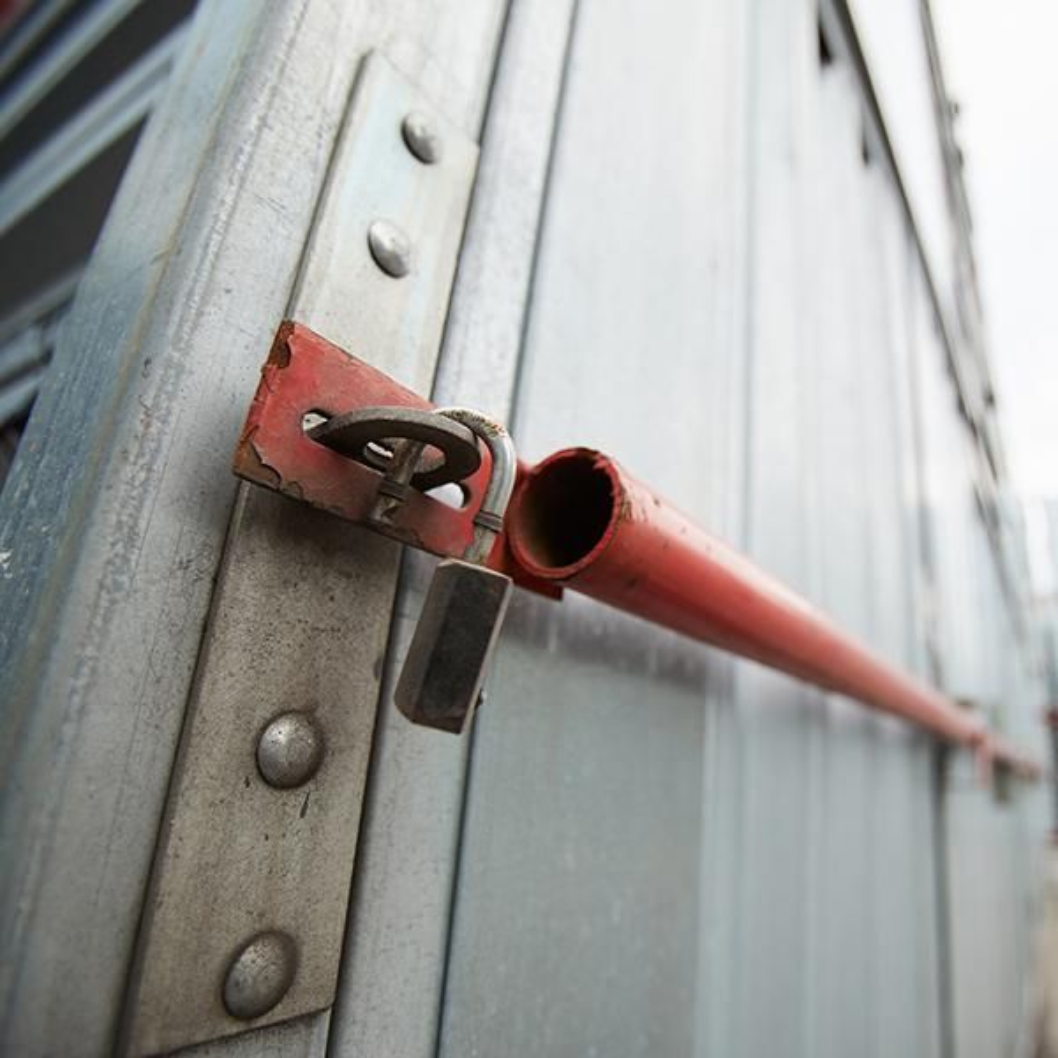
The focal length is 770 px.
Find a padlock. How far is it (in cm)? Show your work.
Position in the image: (461, 605)
Edge pixels: (432, 725), (499, 425)
Size in pixels = sqrt((499 - 432)**2 + (725 - 425)**2) = 307 px
Actual size ~ 7.1 cm
Depth = focal length * actual size / size in pixels = 770 * 7.1 / 307 = 17.8 cm
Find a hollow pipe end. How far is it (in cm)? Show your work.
Position in the image: (565, 512)
Edge pixels: (529, 572), (602, 454)
Size in pixels = sqrt((602 - 529)**2 + (572 - 454)**2) = 139 px
Actual size ~ 4.6 cm
Depth = focal length * actual size / size in pixels = 770 * 4.6 / 139 = 25.5 cm
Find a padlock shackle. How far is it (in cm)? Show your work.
Position in the image: (496, 480)
Edge pixels: (485, 415), (487, 556)
Size in pixels = sqrt((487 - 485)**2 + (556 - 415)**2) = 141 px
Actual size ~ 3.7 cm
Depth = focal length * actual size / size in pixels = 770 * 3.7 / 141 = 20.2 cm
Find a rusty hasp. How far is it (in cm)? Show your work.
Position in the image: (346, 454)
Edge pixels: (261, 379), (561, 591)
Size in pixels = sqrt((561 - 261)**2 + (591 - 379)**2) = 367 px
Actual size ~ 9.2 cm
Depth = focal length * actual size / size in pixels = 770 * 9.2 / 367 = 19.3 cm
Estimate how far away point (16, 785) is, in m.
0.166
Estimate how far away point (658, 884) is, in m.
0.362
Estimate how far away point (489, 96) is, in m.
0.317
